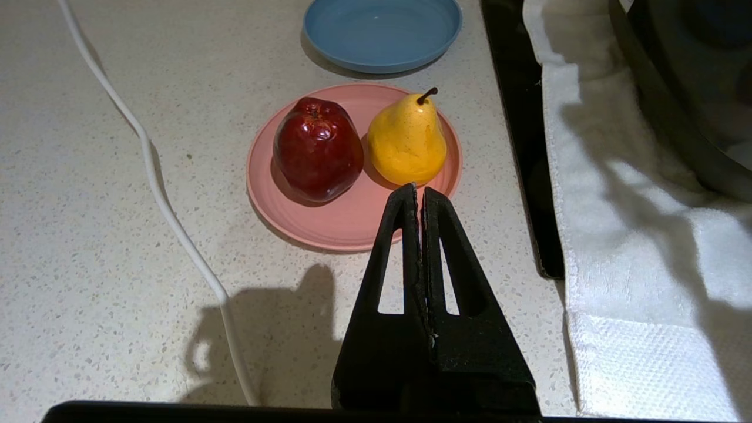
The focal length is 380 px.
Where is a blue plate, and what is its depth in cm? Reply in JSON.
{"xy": [377, 36], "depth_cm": 49.7}
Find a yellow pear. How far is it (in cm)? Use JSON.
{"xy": [406, 137], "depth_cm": 31.1}
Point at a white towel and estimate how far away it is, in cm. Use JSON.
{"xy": [656, 238], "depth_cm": 32.4}
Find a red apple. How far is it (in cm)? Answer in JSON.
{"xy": [317, 141], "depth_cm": 29.6}
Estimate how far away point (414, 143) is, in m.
0.314
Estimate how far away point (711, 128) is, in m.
0.303
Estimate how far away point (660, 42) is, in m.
0.330
